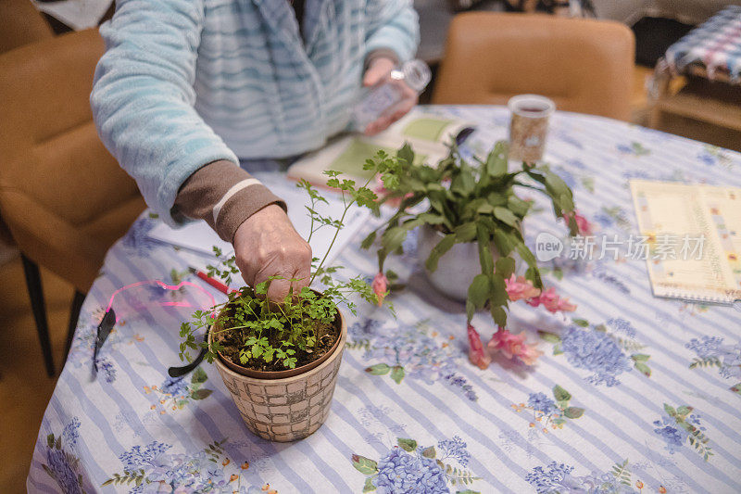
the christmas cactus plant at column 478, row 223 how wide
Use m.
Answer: around 0.257 m
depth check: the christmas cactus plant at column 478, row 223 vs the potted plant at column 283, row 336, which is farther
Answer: the christmas cactus plant
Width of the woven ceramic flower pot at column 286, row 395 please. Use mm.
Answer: around 132 mm
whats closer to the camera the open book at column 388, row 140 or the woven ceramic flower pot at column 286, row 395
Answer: the woven ceramic flower pot
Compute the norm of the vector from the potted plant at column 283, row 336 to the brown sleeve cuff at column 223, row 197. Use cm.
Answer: around 18.7 cm
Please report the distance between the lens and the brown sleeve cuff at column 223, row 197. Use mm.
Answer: around 805 mm
